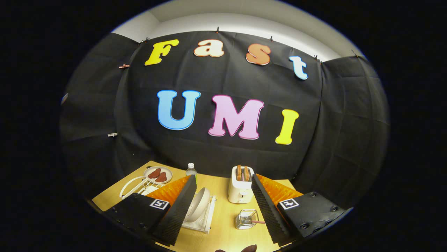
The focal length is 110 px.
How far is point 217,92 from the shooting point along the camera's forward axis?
2.347 feet

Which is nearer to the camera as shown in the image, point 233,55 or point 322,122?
point 233,55

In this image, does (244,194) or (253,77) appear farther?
(253,77)

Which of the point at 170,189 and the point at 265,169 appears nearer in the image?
the point at 170,189

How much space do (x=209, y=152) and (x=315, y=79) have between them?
47.36 inches

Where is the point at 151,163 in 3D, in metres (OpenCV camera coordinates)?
(-0.589, 0.292, 0.720)

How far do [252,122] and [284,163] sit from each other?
496 millimetres

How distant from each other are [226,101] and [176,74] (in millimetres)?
431

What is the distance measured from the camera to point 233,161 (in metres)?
0.81

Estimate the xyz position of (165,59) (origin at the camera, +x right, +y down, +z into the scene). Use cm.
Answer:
(-48.7, -64.5, 63.7)

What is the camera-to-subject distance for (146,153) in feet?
2.59

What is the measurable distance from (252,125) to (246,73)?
416mm

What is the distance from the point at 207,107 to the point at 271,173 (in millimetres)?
788

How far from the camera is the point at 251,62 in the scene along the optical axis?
26.88 inches

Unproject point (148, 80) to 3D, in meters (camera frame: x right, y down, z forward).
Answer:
(-0.625, -0.457, 0.661)

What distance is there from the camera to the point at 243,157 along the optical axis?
2.649ft

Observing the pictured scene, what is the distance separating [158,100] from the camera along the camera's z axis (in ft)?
2.30

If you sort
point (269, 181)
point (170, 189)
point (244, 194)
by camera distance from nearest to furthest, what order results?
point (170, 189) → point (269, 181) → point (244, 194)

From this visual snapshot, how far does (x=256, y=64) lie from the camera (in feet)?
2.26

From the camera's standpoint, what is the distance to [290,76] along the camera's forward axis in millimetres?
713

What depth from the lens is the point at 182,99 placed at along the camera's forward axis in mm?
709

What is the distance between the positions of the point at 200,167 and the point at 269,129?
602mm

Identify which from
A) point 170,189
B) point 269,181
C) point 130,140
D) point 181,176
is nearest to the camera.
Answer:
point 170,189
